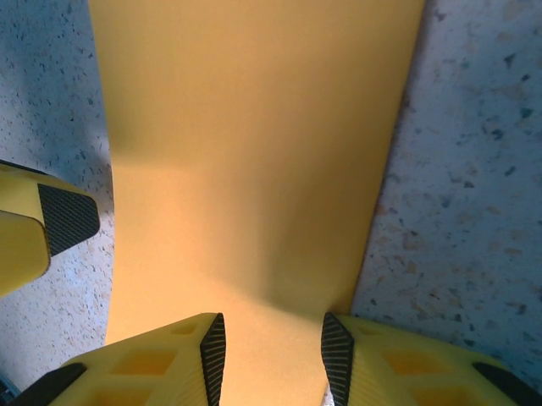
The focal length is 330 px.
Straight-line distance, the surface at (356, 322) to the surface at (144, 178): 0.09 m.
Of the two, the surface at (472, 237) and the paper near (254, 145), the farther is the paper near (254, 145).
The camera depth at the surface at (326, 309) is 0.09 m.
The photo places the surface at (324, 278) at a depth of 0.09 m.
